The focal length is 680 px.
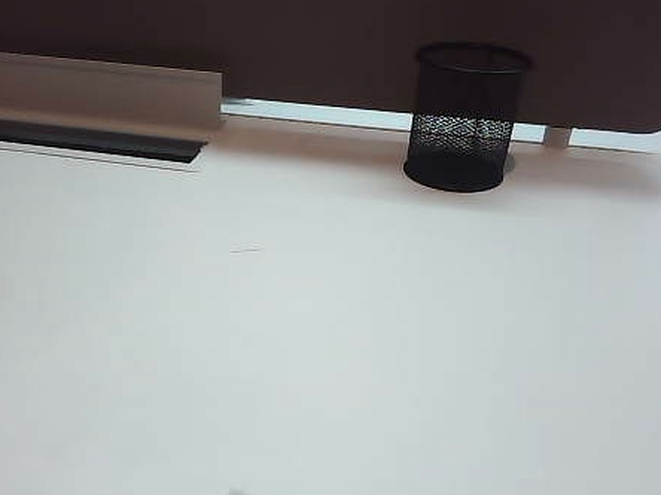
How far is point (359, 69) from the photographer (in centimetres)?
65.0

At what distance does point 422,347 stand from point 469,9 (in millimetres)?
360

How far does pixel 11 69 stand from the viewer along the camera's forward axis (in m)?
0.66

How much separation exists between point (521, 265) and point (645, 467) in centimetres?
17.9

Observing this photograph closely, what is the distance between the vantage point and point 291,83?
0.67m

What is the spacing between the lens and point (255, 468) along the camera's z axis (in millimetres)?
289

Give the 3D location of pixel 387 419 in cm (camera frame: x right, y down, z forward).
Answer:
(2.7, 8.2, 32.3)

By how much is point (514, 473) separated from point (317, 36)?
1.512 feet

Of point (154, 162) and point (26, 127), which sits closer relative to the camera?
point (154, 162)

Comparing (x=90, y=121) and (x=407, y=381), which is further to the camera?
(x=90, y=121)

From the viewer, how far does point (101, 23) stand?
660 mm

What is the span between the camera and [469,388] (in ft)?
1.14

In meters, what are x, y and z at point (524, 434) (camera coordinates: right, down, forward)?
(0.091, 0.088, 0.321)

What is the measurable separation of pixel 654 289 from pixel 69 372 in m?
0.36

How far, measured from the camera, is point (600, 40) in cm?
61.2

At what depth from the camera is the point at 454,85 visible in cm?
52.9

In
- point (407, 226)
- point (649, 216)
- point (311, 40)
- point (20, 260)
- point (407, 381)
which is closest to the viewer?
point (407, 381)

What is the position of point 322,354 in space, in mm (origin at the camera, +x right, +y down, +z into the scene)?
(-4, 58, 363)

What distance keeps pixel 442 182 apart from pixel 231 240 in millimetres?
194

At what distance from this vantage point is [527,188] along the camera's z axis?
579 millimetres

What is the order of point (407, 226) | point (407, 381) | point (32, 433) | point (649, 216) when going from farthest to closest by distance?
1. point (649, 216)
2. point (407, 226)
3. point (407, 381)
4. point (32, 433)

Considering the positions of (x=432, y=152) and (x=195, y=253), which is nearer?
(x=195, y=253)

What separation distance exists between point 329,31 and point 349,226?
0.23 metres
